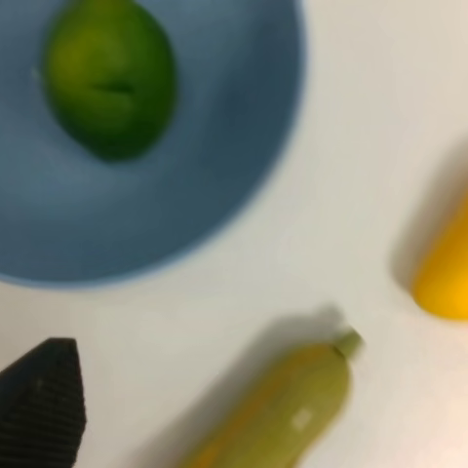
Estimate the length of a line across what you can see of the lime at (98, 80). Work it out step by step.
Actual span ≈ 6.0 cm
Edge pixels: (44, 80), (175, 80)
Span in the image = 175 - 44 = 131 px
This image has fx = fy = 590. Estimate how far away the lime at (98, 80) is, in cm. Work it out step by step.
Distance = focal length · actual span / span in the image = 590 · 6.0 / 131 = 27.0 cm
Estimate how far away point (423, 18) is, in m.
0.358
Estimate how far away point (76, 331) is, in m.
0.343
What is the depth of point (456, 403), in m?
0.345
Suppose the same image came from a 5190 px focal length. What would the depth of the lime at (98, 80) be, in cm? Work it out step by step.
Distance = focal length · actual span / span in the image = 5190 · 6.0 / 131 = 237.7 cm
